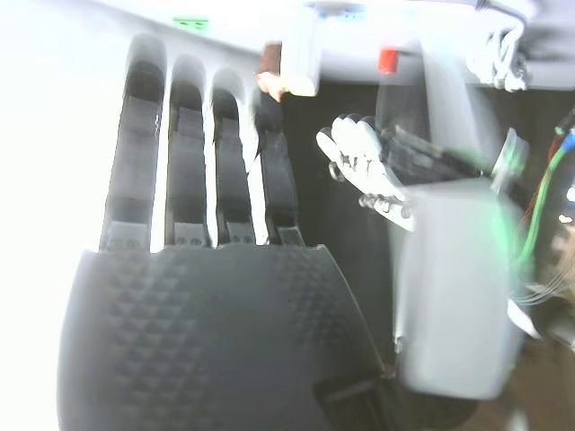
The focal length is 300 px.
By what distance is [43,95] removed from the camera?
37.0cm

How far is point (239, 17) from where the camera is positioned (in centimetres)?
43.6

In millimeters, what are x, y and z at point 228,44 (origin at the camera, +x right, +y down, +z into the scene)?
(-122, -345, 528)

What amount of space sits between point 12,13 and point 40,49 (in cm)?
4.3

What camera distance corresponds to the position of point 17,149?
1.172 feet

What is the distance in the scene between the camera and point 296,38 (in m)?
0.399

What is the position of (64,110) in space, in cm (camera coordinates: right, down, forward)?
(-31.0, -16.8, 38.7)

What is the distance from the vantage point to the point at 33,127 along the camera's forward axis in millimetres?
367

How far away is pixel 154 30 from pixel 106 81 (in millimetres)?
113

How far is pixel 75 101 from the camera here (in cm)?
39.5

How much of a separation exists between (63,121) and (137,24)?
0.185 metres

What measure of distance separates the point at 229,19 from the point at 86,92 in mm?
232

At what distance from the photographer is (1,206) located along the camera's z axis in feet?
1.148

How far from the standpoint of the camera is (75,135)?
15.62 inches

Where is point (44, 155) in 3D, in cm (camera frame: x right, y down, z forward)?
(-32.6, -10.5, 37.6)

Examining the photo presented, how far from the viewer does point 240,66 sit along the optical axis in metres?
0.568
